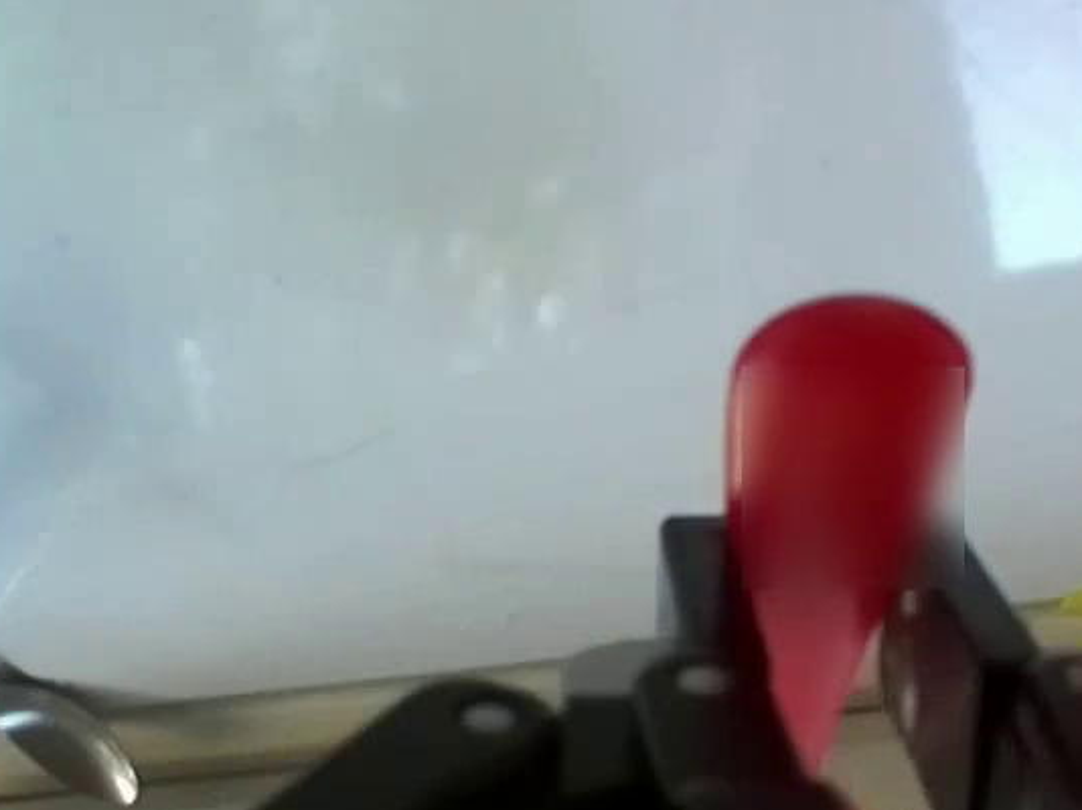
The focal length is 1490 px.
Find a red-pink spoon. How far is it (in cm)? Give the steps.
Position in the image: (845, 464)
Opposite edges: (725, 513), (917, 548)
Apparent size = √((917 - 725)² + (548 - 513)²) = 195 px
Real size ≈ 2.0 cm
Distance = focal length × real size / apparent size = 1490 × 2.0 / 195 = 15.3 cm
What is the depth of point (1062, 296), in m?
0.258
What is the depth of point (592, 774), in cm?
12.2
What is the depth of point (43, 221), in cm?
24.6
